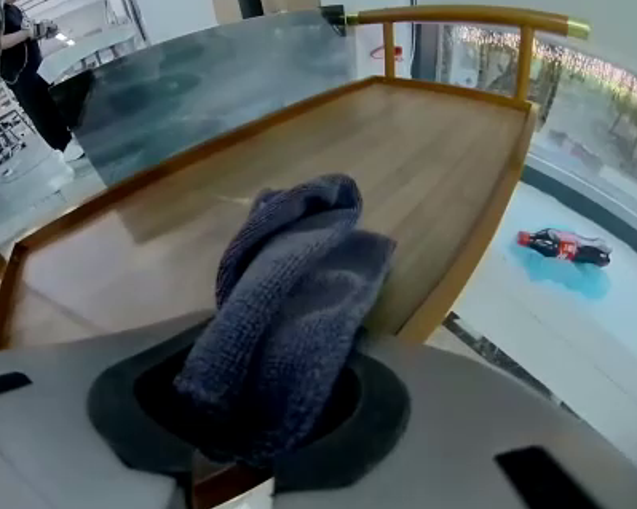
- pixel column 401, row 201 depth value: 18cm
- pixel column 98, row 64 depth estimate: 15cm
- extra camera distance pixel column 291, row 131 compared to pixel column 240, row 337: 21cm
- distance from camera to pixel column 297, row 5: 38cm
